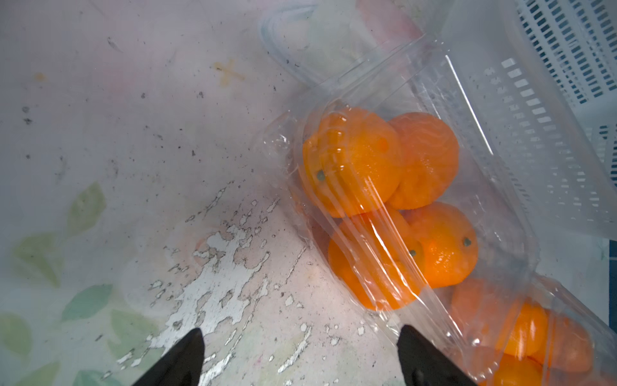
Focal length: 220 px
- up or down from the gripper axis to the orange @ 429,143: up
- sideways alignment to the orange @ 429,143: right 107 mm
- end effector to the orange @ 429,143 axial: 121 mm
